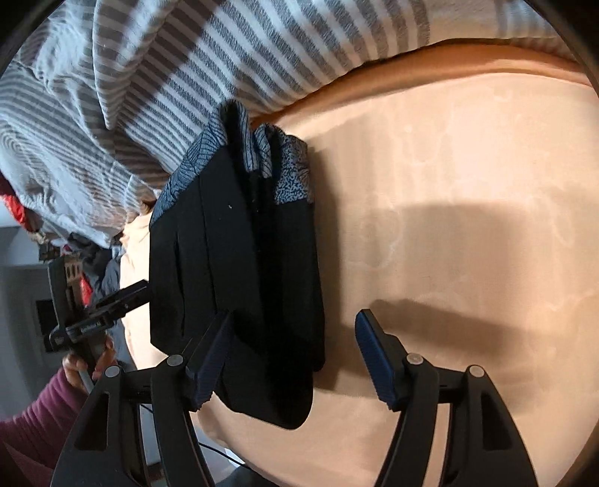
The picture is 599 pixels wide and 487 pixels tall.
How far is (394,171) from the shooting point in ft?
0.436

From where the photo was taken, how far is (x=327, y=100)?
15.9 centimetres

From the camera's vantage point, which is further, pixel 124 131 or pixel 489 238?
pixel 124 131

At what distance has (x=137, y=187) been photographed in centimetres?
29.0

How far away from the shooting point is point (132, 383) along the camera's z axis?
0.061 meters

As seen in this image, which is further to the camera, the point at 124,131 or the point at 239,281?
the point at 124,131

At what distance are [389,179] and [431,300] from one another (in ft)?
0.262

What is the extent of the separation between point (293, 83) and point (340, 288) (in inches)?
6.11

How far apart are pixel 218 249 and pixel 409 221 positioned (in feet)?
0.377

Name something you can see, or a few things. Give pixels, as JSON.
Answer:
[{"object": "pants", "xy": [268, 374]}]

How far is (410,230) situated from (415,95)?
10.1 cm

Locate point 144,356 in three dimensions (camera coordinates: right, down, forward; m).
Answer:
(-0.314, 0.212, 0.374)

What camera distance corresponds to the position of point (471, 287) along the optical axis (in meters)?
0.099

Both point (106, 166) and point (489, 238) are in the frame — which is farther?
point (106, 166)

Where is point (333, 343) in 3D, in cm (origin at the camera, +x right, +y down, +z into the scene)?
(2.7, 6.3, 15.4)

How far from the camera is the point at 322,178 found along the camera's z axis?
0.554ft

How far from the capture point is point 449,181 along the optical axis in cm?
11.0

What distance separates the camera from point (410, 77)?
0.378 feet
